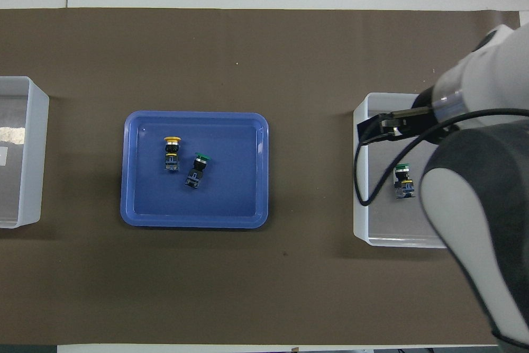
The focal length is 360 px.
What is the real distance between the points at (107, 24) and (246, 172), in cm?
49.9
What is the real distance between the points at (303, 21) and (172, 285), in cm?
70.4
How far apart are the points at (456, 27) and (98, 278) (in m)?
1.047
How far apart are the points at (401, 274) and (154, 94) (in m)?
0.713
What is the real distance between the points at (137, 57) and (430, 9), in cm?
73.3
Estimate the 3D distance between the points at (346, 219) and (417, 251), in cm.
17.8
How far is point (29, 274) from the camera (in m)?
0.816
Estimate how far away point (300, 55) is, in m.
0.883
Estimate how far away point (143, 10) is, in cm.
89.5
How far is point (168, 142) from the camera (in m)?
0.839
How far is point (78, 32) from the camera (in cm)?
88.8
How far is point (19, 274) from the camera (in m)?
0.819
